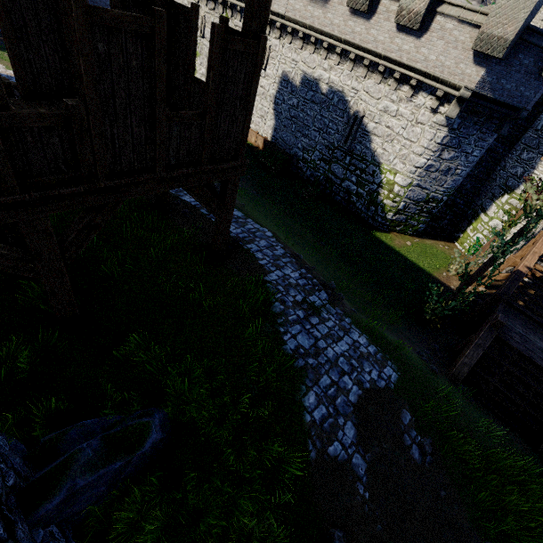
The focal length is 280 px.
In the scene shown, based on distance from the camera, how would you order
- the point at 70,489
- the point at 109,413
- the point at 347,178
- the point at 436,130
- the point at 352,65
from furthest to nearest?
the point at 347,178
the point at 352,65
the point at 436,130
the point at 109,413
the point at 70,489

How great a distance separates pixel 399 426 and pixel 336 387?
5.84ft

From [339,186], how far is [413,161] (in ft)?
16.5

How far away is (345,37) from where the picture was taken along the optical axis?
628 inches

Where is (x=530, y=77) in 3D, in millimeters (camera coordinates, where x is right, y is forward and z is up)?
(11845, 12929, 8839)

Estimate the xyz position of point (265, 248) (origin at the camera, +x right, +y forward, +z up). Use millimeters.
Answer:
(-180, 9701, 763)

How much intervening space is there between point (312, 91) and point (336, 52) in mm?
2575

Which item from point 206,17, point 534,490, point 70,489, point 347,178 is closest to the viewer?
point 70,489

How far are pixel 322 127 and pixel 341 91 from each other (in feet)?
7.76

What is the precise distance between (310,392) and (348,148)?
1688cm

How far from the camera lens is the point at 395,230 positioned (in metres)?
19.3

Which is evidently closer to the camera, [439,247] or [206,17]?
[439,247]

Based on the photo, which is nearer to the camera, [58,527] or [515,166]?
[58,527]

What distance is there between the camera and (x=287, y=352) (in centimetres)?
661

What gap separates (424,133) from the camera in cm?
1553

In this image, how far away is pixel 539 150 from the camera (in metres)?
16.1

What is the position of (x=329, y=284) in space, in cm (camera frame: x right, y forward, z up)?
(195, 943, -44)

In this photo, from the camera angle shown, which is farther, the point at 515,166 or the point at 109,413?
the point at 515,166

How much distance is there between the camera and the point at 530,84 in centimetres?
1310

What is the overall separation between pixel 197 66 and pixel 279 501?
101 ft

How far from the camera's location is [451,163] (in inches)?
636

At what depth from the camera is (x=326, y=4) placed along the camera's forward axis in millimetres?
16044

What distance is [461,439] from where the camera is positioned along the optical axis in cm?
673
